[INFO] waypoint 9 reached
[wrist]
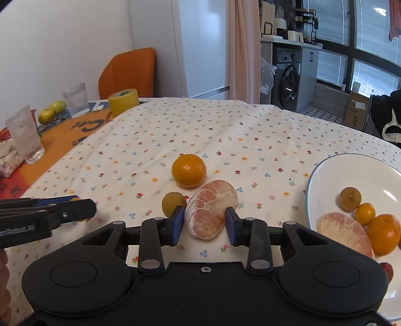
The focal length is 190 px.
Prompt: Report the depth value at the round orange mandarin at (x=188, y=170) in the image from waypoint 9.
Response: 20.1 centimetres

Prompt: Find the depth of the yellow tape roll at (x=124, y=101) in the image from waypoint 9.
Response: 40.6 centimetres

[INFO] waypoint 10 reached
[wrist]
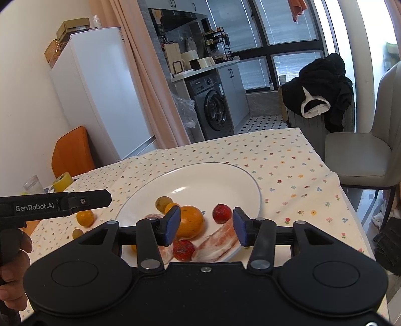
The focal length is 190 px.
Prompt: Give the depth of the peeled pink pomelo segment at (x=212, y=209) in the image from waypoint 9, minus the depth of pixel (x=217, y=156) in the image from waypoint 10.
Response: -26.2 centimetres

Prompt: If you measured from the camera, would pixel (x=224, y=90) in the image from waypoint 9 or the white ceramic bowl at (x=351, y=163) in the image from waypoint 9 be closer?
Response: The white ceramic bowl at (x=351, y=163) in the image from waypoint 9

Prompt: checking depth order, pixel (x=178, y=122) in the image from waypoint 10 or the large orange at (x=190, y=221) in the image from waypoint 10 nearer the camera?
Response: The large orange at (x=190, y=221) in the image from waypoint 10

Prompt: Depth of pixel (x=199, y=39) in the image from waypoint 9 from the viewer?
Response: 78.1 centimetres

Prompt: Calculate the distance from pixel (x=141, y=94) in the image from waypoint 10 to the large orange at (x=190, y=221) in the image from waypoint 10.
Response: 113.1 centimetres

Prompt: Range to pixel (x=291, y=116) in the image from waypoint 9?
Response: 35.6 centimetres

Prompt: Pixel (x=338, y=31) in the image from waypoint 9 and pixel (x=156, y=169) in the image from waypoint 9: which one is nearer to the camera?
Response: Pixel (x=156, y=169) in the image from waypoint 9

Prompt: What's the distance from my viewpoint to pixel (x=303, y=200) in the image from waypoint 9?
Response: 18.6 centimetres

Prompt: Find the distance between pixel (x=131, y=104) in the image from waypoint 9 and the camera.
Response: 42.0 centimetres

